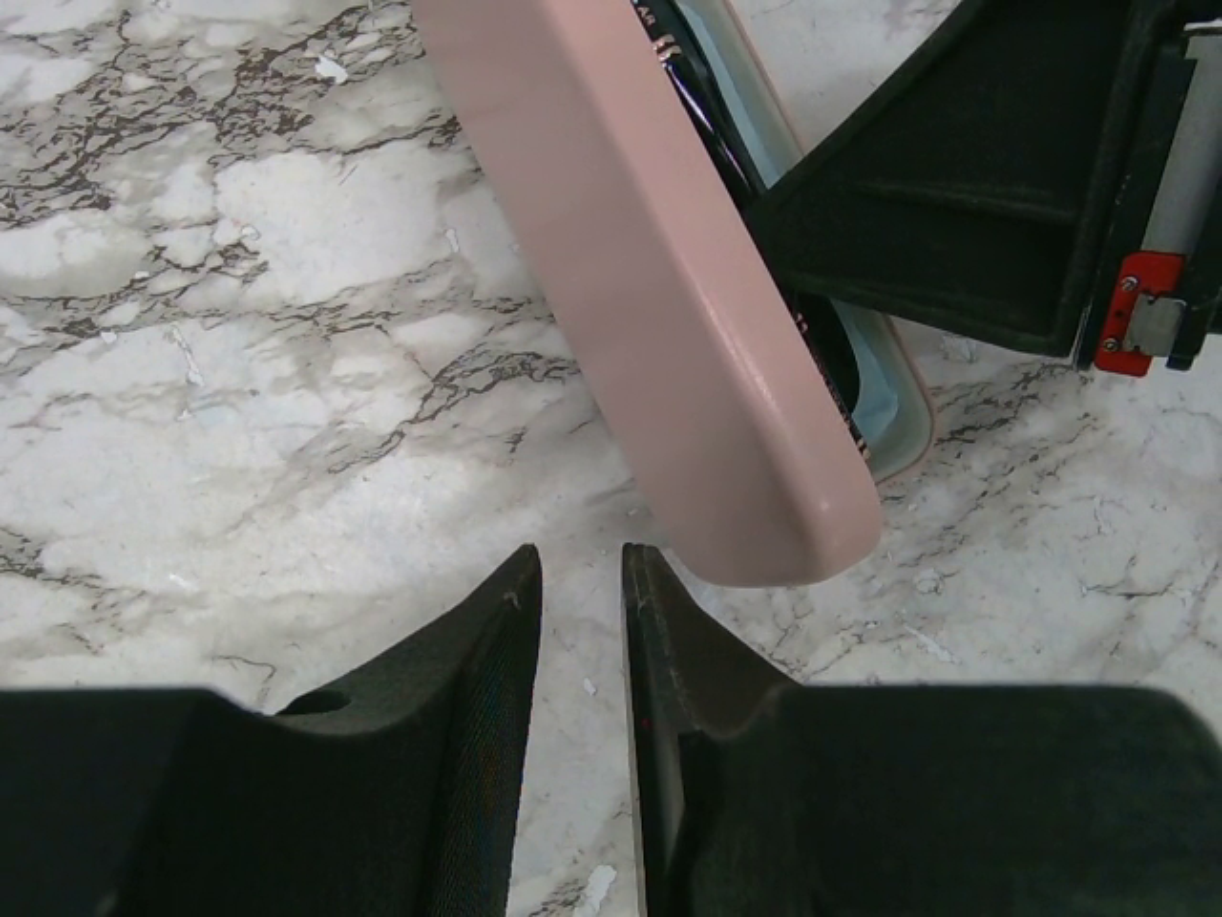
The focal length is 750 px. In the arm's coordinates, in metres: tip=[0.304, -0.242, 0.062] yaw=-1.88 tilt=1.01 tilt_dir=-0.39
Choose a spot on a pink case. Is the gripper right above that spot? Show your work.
Pink case: at (715, 400)
Spot straight below the gripper: (565, 562)
Offset right in the picture ≈ 0.021 m
Offset up in the picture ≈ 0.028 m
Picture right, in the arm's axes = (cos(yaw), sin(yaw)) = (cos(-1.88), sin(-1.88)) = (-0.304, -0.953)
Picture up, in the arm's axes = (-sin(yaw), cos(yaw)) = (0.953, -0.304)
Move = offset right · picture right + offset up · picture up = 0.021 · (-0.304, -0.953) + 0.028 · (0.953, -0.304) = (0.020, -0.029) m
New position = tip + move = (0.304, -0.242) + (0.020, -0.029) = (0.324, -0.271) m
Length of the move = √(0.020² + (-0.029)²) = 0.035 m
Lined up (within 0.02 m)? 0.035 ≥ 0.02, so no
